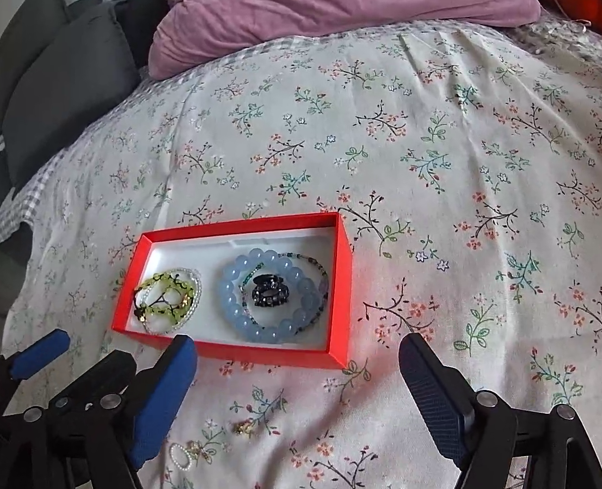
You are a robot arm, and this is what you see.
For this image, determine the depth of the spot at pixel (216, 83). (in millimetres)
Looks like 401 mm.
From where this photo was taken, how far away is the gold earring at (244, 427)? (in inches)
About 7.3 in from the camera.
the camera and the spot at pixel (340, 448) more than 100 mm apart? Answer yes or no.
yes
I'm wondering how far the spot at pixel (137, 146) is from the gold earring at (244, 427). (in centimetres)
Estimated: 41.1 cm.
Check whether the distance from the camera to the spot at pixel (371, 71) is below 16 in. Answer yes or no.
yes
